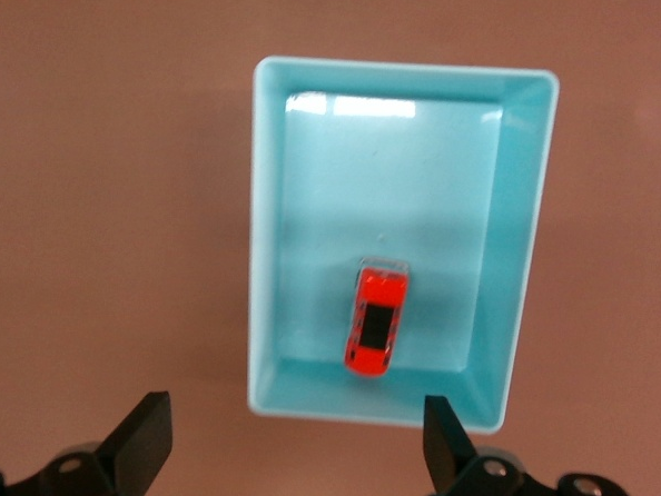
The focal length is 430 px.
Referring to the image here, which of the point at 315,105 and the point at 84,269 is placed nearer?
the point at 315,105

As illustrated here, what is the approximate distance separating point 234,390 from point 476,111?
16.38 inches

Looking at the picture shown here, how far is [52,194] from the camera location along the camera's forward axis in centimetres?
48.1

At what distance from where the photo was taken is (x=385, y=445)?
0.519m

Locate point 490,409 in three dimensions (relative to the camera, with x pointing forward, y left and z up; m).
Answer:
(0.418, -0.156, -0.158)

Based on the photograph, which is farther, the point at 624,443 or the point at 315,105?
the point at 624,443

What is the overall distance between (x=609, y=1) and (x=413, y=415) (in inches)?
17.26

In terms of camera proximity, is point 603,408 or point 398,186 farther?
point 603,408

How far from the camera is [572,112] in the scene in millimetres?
432

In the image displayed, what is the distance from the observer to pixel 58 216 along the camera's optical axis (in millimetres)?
486

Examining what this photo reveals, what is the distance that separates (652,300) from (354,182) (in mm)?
349

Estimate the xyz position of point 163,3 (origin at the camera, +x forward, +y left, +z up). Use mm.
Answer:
(434, 170, 248)

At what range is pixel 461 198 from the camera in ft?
1.496

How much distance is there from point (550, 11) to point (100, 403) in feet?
2.182

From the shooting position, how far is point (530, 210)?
0.365 meters

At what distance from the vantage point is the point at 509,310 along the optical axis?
15.55 inches

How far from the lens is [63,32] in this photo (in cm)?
44.5

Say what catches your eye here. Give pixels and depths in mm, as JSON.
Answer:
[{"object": "blue box", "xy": [526, 227], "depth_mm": 370}, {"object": "bus", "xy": [376, 321], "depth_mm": 435}]
